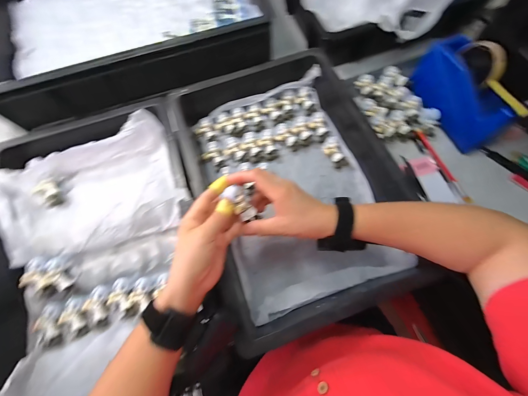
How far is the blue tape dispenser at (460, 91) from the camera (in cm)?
43.7
